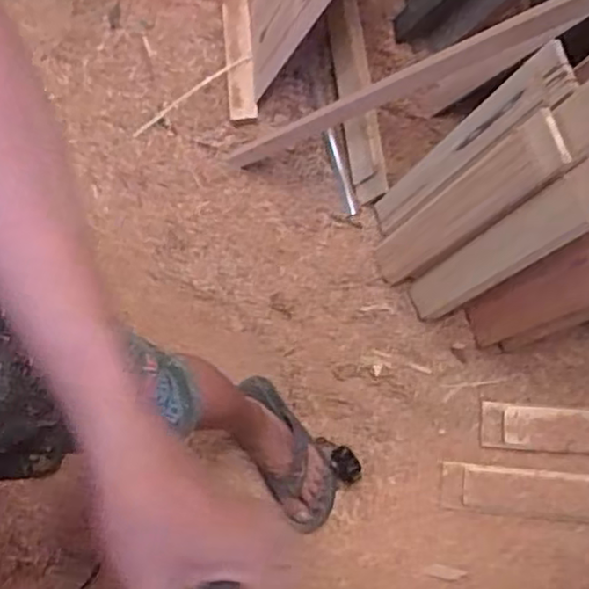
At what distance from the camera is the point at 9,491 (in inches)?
52.27

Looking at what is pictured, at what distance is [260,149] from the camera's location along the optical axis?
133.2 centimetres

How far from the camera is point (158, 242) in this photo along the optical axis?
1.358 m

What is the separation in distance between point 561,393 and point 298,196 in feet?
2.045

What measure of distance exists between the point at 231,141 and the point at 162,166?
0.147 m

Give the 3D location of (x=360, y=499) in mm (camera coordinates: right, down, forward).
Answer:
(121, 372, 1268)

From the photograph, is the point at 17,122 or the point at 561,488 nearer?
the point at 17,122

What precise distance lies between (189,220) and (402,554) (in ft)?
2.418

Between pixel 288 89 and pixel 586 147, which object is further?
pixel 288 89

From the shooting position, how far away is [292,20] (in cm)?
126.7

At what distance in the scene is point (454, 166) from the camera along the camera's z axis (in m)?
1.112

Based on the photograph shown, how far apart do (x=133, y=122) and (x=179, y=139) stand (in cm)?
11.3

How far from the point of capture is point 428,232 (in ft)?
3.828

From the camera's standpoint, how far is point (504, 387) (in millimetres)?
1272

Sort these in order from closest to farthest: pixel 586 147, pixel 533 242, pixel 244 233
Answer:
pixel 586 147 < pixel 533 242 < pixel 244 233

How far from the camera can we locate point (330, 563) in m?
1.239

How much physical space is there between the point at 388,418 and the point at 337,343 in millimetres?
167

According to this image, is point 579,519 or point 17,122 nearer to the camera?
point 17,122

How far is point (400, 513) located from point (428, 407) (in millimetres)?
196

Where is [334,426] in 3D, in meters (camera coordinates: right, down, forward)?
(0.075, 0.246, 1.297)

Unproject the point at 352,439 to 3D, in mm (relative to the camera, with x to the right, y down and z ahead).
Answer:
(106, 268, 1286)

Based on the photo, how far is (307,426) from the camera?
130.0 centimetres

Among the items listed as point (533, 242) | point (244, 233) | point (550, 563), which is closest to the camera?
point (533, 242)
